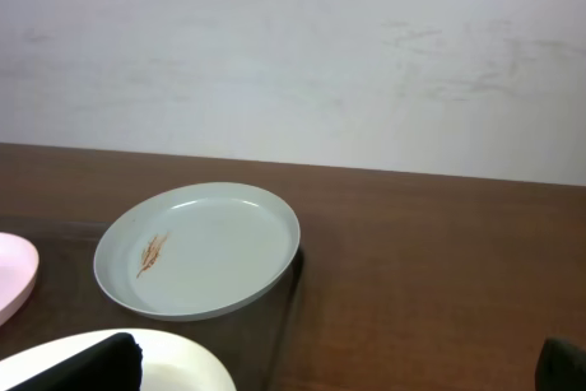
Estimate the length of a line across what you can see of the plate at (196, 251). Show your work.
Real size ≈ 18.3 cm
Edge pixels: (94, 272), (298, 231)
Size in the image = sqrt((298 - 94)^2 + (272 - 231)^2) = 208 px
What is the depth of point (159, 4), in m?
0.564
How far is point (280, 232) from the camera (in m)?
0.427
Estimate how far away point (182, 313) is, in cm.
33.2
